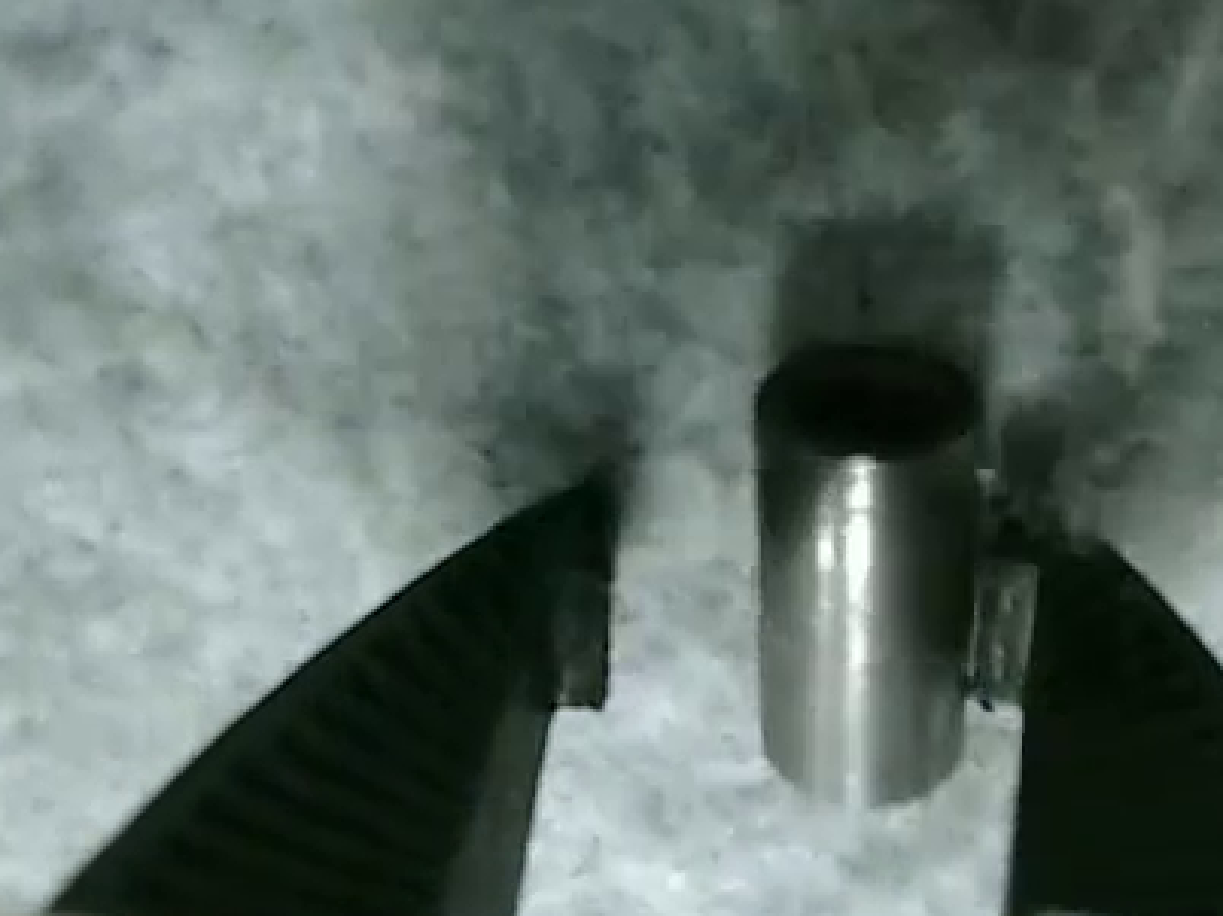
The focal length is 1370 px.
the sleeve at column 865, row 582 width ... 1.8 cm.
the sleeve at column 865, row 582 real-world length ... 3.8 cm.
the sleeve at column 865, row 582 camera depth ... 10.6 cm.
